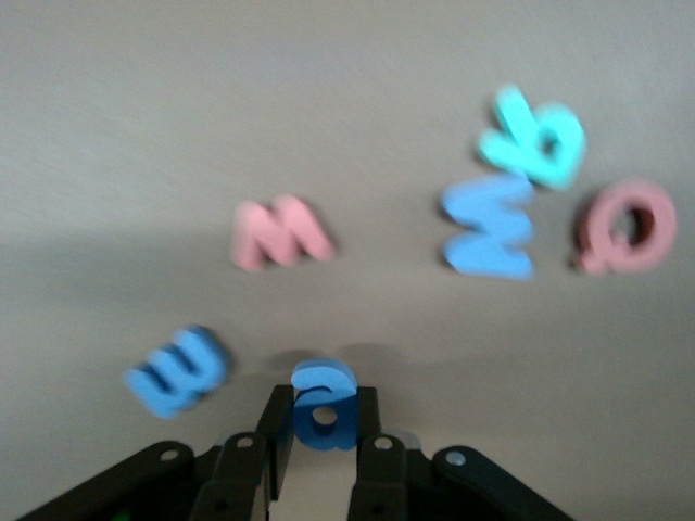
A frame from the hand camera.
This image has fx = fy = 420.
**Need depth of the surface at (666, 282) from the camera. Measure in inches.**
Around 6.5in.

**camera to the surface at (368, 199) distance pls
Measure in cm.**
Maybe 16.1cm.

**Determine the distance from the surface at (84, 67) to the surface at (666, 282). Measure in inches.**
Best guess: 9.3in.

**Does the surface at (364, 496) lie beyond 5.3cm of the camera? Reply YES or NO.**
YES

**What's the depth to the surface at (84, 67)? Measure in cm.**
Around 15.4cm.

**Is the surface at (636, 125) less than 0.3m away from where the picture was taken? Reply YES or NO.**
YES

